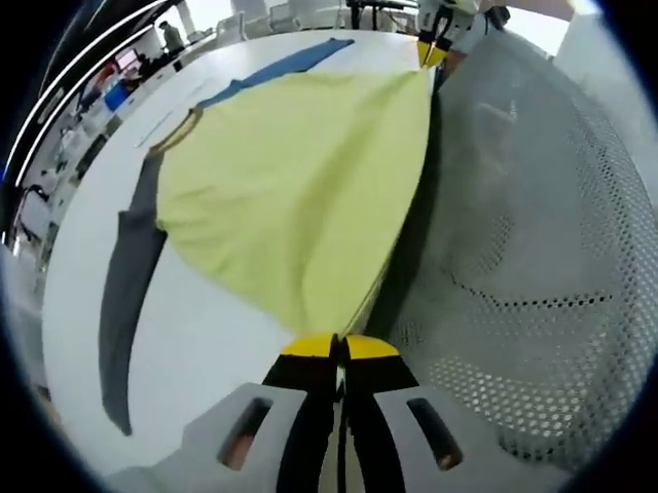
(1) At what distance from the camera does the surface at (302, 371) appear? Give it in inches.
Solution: Approx. 2.8 in.
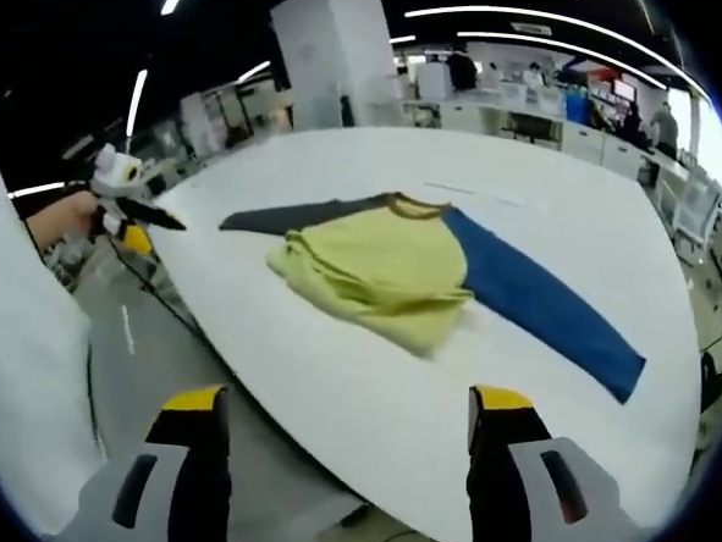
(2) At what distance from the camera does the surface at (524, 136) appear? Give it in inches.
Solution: Approx. 94.3 in.
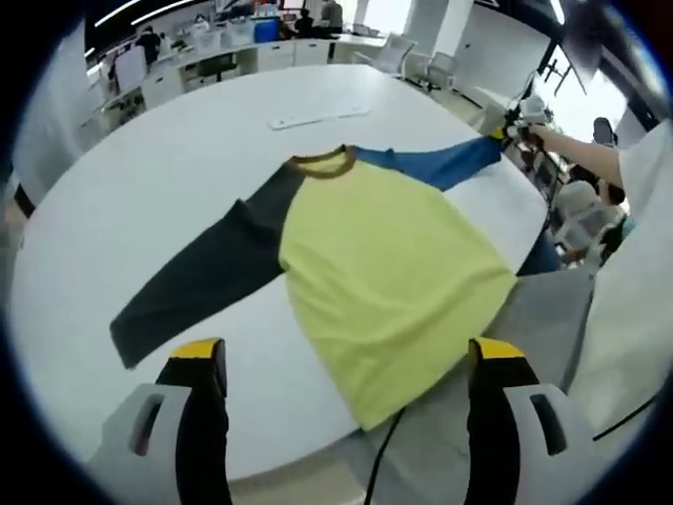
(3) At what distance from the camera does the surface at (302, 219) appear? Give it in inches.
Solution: Approx. 13.3 in.
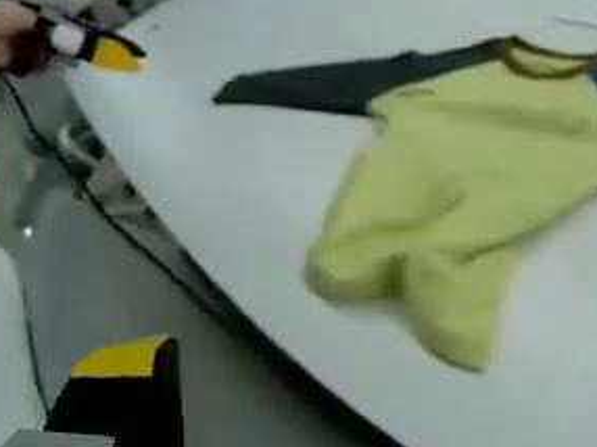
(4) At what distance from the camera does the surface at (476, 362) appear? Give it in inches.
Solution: Approx. 10.8 in.
